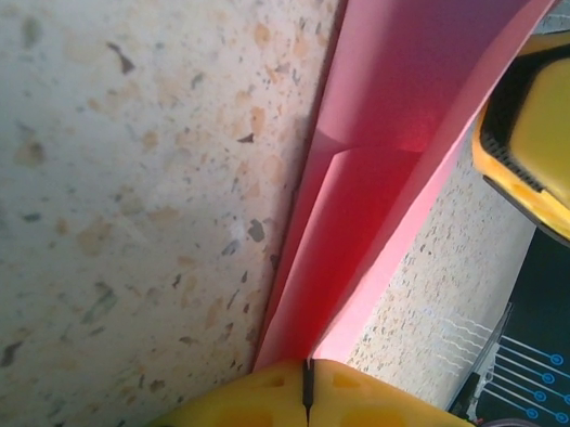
How should the TCP move, along its own three axes, to reach the pink paper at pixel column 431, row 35?
A: right by 19mm, up by 70mm and forward by 6mm
B: right by 19mm, down by 70mm and forward by 6mm
A
